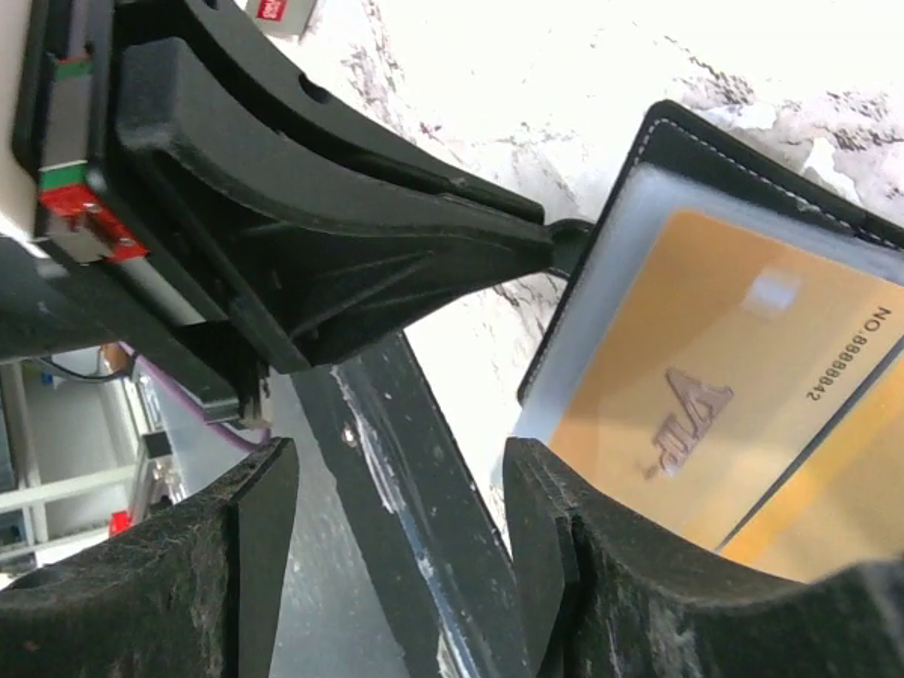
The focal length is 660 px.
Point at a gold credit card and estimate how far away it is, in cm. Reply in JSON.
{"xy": [753, 331], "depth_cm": 15.4}
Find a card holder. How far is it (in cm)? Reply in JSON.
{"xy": [788, 308], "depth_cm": 14.7}
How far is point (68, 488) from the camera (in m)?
1.82
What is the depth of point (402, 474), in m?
0.33
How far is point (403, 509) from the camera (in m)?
0.33
